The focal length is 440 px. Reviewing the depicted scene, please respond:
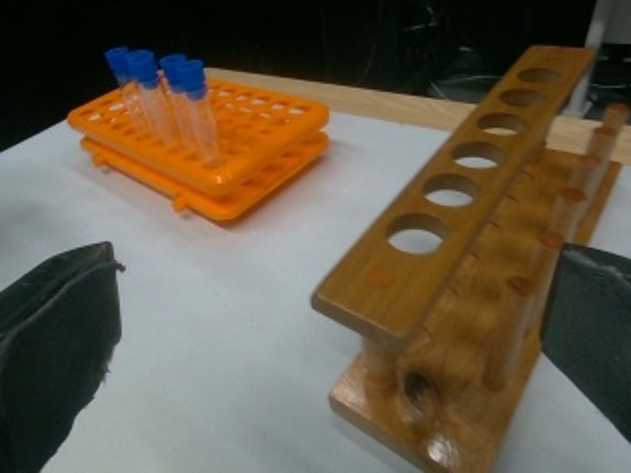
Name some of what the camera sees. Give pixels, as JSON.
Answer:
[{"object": "wooden rack", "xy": [472, 196]}]

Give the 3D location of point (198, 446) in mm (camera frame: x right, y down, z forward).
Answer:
(-54, 97, 197)

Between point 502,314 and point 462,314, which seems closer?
point 502,314

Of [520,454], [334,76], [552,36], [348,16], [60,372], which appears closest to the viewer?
[60,372]

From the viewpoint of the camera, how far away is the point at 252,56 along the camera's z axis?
1.611 meters

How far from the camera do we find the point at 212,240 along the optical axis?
1.017 feet

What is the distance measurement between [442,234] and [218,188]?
166 millimetres

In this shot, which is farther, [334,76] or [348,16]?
[334,76]

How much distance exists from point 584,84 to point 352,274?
5.436 feet

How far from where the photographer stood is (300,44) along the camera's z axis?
154.6cm

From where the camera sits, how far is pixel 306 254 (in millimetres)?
287

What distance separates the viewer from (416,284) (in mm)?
145

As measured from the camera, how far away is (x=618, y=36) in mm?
1385

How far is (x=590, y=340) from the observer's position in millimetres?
79

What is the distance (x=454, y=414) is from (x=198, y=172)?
20.9cm

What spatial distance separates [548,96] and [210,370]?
0.225m

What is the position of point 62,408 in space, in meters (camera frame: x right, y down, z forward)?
(-0.040, 0.027, 0.066)

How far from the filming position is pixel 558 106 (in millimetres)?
224
